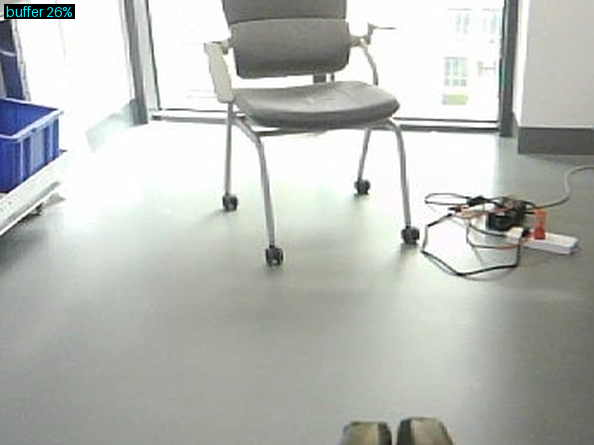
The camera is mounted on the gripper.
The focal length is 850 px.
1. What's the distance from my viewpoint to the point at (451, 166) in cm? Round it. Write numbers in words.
three hundred thirty-eight centimetres
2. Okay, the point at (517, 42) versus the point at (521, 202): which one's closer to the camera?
the point at (521, 202)
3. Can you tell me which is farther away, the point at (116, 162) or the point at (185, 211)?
the point at (116, 162)
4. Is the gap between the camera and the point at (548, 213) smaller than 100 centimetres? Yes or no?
no
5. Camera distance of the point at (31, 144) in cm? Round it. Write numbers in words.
two hundred sixty-two centimetres
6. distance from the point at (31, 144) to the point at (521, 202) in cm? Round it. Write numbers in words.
one hundred fifty-four centimetres
